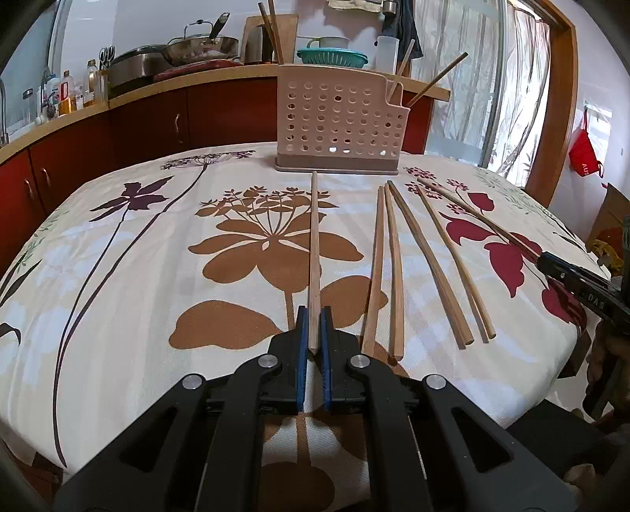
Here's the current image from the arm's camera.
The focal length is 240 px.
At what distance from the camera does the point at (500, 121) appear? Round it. roughly 105 cm
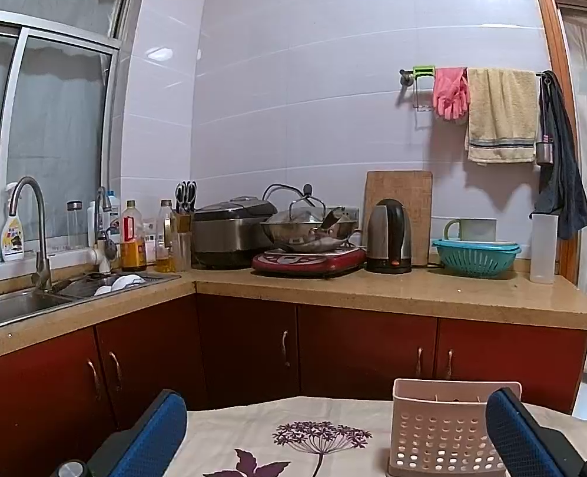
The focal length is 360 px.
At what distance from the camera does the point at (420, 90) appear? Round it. roughly 127 cm
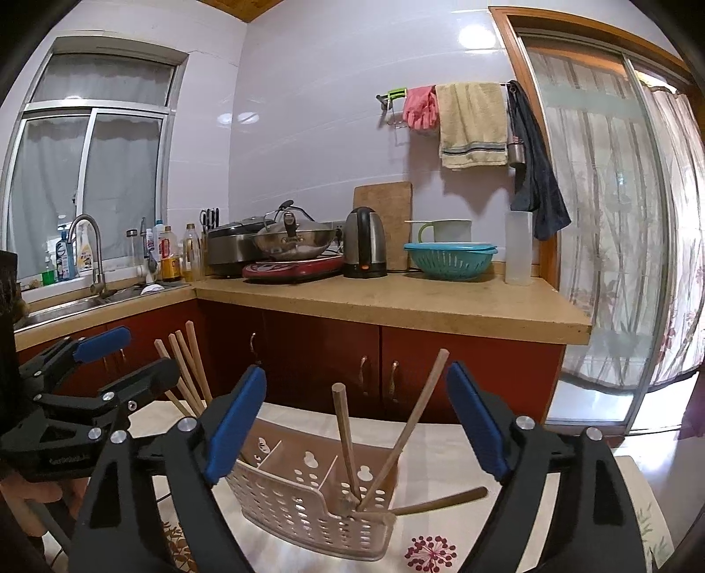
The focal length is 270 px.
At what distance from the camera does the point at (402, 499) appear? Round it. roughly 28 cm
